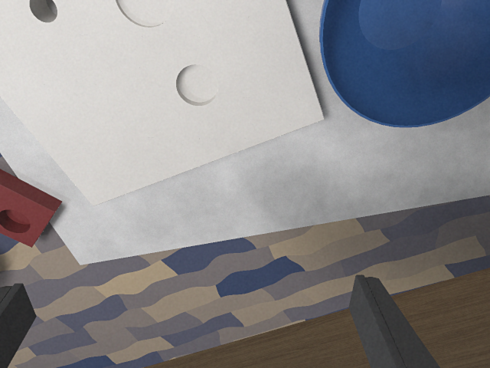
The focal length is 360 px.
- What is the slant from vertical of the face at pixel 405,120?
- approx. 8 degrees
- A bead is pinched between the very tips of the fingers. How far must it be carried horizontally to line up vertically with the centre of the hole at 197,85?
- approx. 19 millimeters
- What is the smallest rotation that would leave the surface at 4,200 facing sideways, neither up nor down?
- approx. 90 degrees
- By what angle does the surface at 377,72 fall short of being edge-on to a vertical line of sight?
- approx. 44 degrees
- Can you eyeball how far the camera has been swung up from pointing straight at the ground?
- approx. 35 degrees
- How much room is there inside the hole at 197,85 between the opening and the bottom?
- approx. 7 millimeters
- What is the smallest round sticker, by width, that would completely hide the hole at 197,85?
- approx. 28 millimeters
